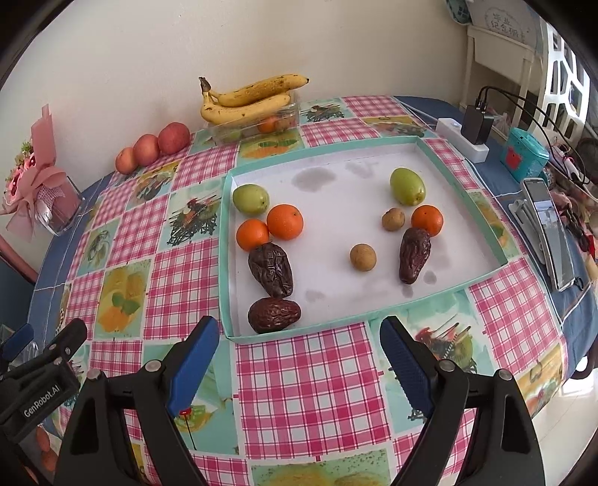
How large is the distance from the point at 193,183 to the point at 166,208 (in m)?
0.060

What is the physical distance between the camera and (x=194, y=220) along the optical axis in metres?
0.296

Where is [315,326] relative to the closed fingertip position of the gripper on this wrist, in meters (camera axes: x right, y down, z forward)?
(0.012, 0.016, 0.038)

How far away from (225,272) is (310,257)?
8.7cm

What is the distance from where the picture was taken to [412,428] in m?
0.132

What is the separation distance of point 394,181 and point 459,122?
37.5cm

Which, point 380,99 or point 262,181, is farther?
point 380,99

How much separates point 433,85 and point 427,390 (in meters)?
0.705

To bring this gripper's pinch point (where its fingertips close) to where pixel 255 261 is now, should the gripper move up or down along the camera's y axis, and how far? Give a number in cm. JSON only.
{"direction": "up", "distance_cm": 3.3}

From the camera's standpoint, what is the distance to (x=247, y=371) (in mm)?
184

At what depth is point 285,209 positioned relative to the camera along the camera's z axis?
0.229 metres

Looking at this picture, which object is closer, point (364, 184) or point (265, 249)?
point (265, 249)

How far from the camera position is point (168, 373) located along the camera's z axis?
0.212ft

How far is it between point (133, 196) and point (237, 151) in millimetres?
229

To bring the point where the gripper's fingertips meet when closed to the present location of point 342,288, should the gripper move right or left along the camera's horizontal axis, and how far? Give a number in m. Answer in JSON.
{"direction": "right", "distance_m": 0.040}

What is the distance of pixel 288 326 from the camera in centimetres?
20.0

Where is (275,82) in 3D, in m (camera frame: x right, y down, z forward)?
(-0.042, -0.323, 0.334)

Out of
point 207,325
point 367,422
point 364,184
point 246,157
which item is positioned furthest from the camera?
point 246,157

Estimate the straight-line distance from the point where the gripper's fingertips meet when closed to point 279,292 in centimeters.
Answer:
7.3

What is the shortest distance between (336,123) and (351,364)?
0.402 metres

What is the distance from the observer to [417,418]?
0.136 metres

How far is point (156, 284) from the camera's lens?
249 mm

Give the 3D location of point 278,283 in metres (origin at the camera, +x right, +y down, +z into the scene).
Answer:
(-0.018, 0.023, 0.203)

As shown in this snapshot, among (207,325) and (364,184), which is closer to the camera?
(207,325)

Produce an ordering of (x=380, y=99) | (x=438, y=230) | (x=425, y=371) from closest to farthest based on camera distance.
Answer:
(x=425, y=371)
(x=438, y=230)
(x=380, y=99)

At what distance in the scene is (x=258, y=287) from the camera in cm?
22.5

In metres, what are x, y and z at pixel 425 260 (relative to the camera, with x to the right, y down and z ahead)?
(0.121, 0.003, 0.194)
